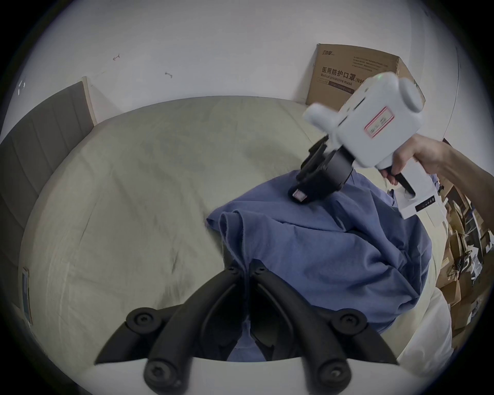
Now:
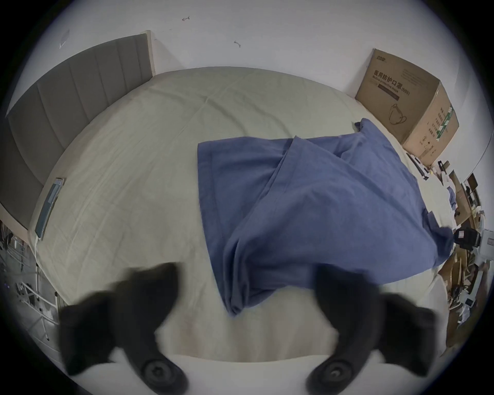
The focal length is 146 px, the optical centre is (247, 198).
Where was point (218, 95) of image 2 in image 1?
[126, 158]
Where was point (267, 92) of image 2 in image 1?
[185, 134]
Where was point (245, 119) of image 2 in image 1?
[139, 198]
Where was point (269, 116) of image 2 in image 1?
[169, 181]
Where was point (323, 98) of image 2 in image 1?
[262, 118]
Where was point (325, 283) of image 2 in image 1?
on the gripper
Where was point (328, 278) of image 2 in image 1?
on the gripper
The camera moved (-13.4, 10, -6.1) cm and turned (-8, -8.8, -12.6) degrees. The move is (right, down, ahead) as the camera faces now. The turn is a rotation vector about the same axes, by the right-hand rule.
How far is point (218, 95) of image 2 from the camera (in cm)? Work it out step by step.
In image 1: (126, 158)
Lens distortion: too large to triangulate
Estimated depth ≈ 34.4 cm
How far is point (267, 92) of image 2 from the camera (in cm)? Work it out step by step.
In image 1: (185, 134)
Lens distortion: too large to triangulate
Estimated depth ≈ 39.1 cm
